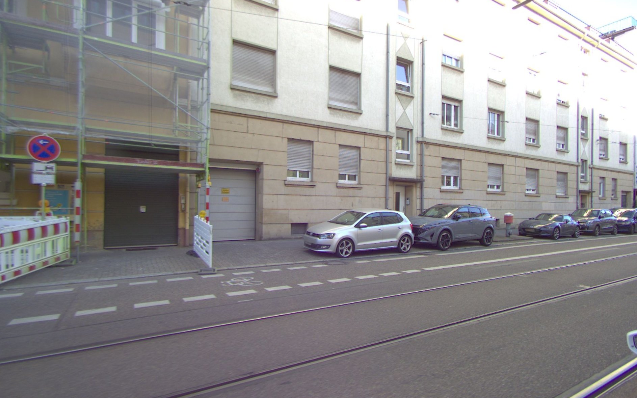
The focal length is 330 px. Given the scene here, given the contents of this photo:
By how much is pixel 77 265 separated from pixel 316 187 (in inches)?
336

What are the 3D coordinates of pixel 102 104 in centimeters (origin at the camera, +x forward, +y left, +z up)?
(1015, 654, 275)

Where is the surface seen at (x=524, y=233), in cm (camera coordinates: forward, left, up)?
(1765, -1101, -179)

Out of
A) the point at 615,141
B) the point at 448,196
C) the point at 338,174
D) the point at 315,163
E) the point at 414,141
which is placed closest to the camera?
the point at 315,163

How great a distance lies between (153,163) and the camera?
925 cm

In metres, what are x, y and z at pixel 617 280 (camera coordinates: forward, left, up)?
(6.92, -6.30, -1.64)

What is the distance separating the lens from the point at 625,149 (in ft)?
102

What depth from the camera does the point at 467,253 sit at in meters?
10.6

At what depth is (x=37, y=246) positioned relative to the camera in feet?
23.7

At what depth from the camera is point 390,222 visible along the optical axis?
11047mm

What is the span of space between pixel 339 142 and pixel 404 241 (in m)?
5.45

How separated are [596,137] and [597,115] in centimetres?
187

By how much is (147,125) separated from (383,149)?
992 cm

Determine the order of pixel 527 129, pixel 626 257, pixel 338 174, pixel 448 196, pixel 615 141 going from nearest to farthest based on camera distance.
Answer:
pixel 626 257
pixel 338 174
pixel 448 196
pixel 527 129
pixel 615 141

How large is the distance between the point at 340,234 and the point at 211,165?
571cm

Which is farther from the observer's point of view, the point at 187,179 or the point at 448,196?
the point at 448,196

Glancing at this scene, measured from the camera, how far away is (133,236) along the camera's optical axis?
10.7 metres

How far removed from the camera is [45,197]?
361 inches

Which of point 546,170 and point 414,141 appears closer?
point 414,141

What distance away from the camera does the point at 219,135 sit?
11.8 meters

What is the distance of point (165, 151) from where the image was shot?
36.5 ft

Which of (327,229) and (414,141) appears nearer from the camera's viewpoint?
(327,229)

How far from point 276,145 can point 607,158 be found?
31354mm
